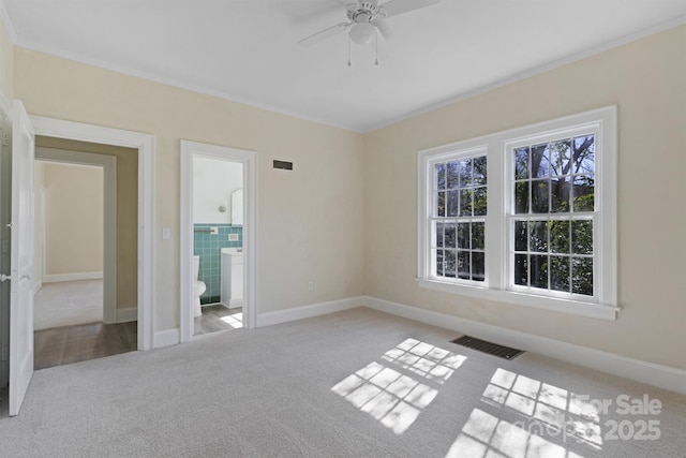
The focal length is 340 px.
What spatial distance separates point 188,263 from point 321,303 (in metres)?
1.96

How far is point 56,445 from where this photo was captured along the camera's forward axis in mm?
1981

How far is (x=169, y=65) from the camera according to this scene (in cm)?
333

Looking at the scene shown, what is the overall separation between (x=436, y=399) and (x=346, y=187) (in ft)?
11.3

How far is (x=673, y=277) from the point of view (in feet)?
8.71

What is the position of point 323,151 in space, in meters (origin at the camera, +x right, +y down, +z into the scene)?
(-0.29, -1.13, 5.01)

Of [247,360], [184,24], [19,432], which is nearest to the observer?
[19,432]

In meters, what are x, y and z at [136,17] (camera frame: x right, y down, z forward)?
(-1.56, -1.59, 2.59)

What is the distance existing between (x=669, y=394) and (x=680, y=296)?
0.74 meters

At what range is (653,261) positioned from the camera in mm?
2744

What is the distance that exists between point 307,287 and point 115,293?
2.60 meters

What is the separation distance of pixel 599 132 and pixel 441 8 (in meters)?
1.83

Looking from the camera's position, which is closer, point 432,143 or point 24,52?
point 24,52

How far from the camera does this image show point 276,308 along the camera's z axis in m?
4.50

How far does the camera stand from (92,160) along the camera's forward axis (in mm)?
4543

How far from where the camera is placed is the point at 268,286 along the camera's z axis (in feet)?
14.5

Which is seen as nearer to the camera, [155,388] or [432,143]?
[155,388]

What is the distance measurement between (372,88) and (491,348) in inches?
121

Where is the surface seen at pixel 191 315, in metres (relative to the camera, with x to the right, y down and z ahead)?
(-1.68, 0.96, 3.80)

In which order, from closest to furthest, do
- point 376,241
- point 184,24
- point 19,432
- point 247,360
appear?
point 19,432, point 184,24, point 247,360, point 376,241

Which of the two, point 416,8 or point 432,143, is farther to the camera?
point 432,143

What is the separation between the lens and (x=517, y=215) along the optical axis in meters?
3.62

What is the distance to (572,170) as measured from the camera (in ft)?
10.6
